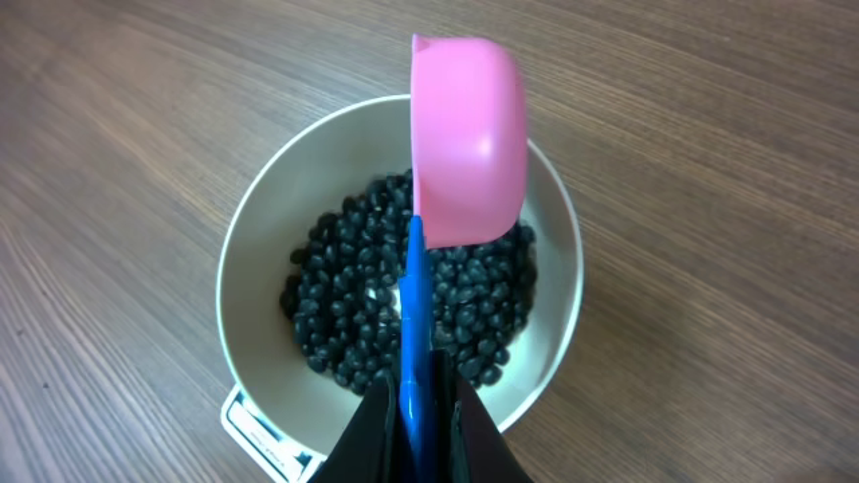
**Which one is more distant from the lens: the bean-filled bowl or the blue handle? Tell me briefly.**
The bean-filled bowl is the more distant one.

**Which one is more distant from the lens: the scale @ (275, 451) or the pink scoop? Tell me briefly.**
The scale is the more distant one.

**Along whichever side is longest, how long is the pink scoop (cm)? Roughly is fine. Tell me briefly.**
Roughly 7 cm at its longest.

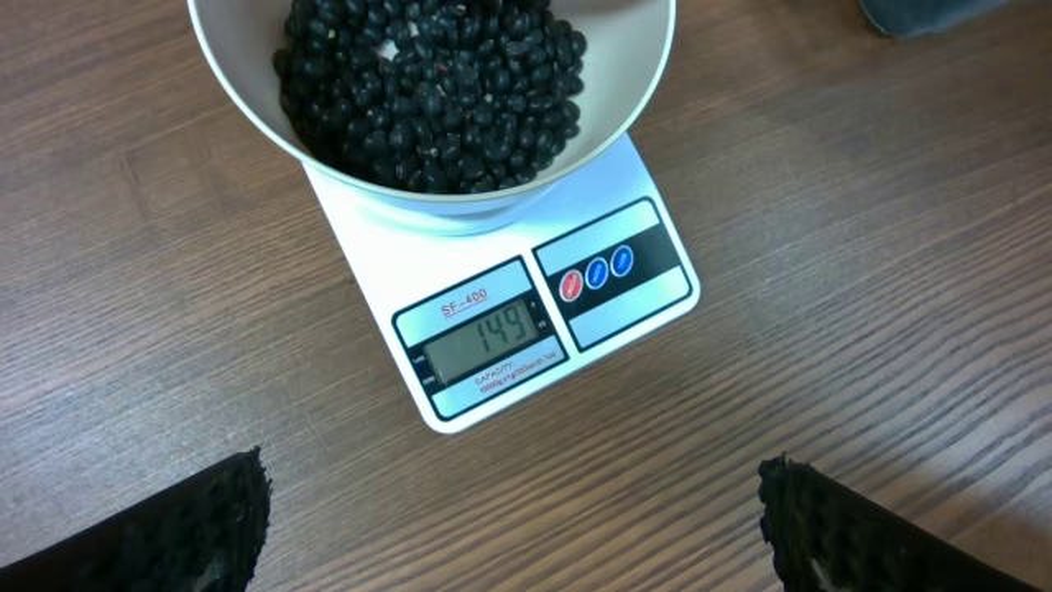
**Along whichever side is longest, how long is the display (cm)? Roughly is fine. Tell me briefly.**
Roughly 5 cm at its longest.

